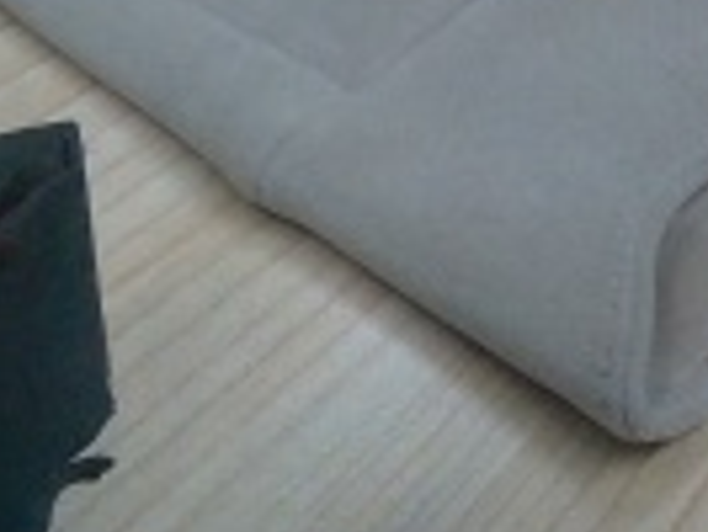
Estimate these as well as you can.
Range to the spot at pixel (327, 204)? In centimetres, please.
~14.9cm
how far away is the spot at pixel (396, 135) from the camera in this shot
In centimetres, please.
~15.3cm
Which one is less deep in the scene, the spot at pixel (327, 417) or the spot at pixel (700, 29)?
The spot at pixel (327, 417)
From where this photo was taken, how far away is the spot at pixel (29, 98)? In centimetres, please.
~16.7cm
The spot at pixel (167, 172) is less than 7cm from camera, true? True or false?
False
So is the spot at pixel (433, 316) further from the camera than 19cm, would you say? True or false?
False
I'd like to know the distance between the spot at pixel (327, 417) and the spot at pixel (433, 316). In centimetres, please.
~1.8cm
